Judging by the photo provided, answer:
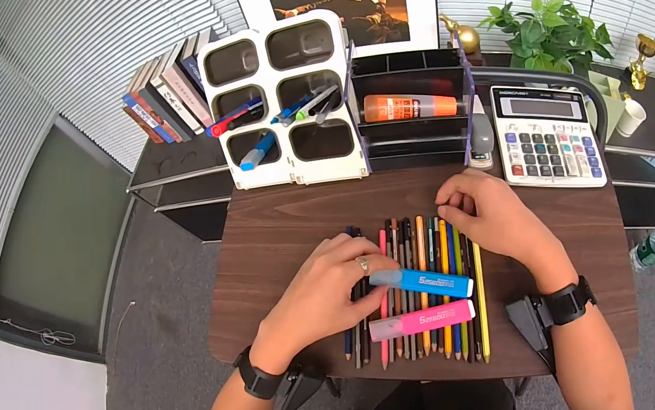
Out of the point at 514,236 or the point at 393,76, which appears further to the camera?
the point at 393,76

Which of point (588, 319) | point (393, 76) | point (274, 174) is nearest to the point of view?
point (588, 319)

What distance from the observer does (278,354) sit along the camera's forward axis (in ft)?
0.96

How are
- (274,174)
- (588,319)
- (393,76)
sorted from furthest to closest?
(274,174) → (393,76) → (588,319)

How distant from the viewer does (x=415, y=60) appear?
338 mm

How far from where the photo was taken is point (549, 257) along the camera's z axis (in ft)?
0.82

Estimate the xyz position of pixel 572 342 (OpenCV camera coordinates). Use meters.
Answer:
(0.235, 0.129, 0.222)

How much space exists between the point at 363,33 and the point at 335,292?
75.8cm

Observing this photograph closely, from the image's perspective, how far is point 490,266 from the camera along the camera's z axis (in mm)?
336

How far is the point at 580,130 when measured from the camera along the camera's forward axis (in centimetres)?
35.2

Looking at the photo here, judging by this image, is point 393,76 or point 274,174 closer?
point 393,76

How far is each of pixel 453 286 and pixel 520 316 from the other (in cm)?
8.4

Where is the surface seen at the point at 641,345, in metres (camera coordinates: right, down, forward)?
(1.154, 0.483, 0.663)

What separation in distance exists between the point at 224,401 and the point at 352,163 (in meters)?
0.33

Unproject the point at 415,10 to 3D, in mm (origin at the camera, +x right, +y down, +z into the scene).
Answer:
(202, -520, 709)

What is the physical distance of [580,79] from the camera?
1.147 feet

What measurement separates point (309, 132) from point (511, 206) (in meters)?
0.32

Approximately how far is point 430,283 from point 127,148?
1.85 meters

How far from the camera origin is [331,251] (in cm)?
32.5

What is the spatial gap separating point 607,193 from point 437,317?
30.6cm

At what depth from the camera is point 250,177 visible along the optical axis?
1.580 ft

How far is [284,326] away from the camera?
294 mm

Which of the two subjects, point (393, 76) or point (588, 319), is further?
point (393, 76)
